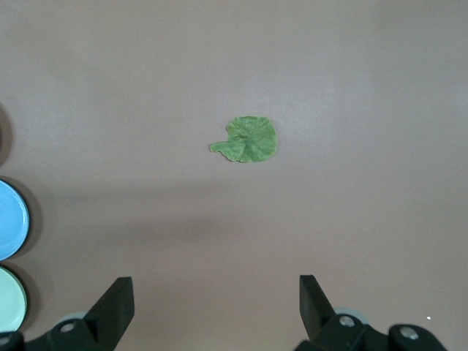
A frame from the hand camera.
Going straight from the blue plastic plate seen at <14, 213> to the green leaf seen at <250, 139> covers 0.561 meters.
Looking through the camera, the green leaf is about 0.626 meters away.
